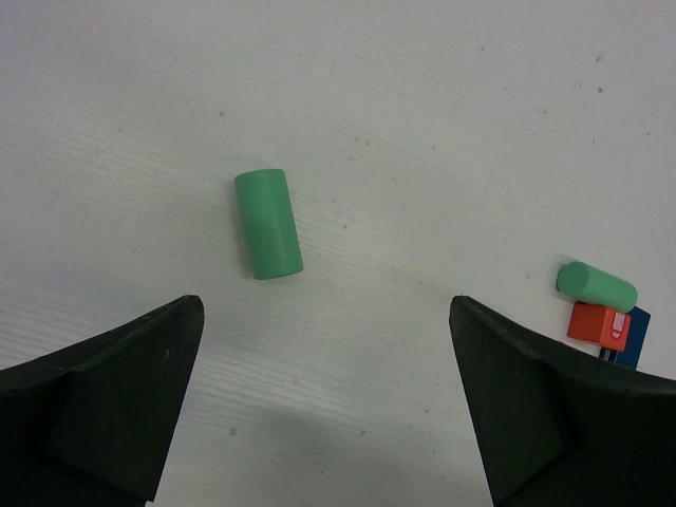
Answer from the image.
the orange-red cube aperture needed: 3.0 centimeters.
